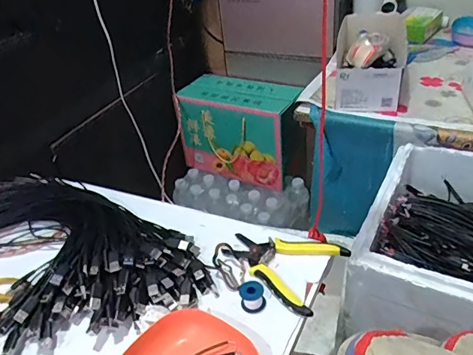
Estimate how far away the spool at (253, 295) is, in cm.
53.1
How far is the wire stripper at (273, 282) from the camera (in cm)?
58.1
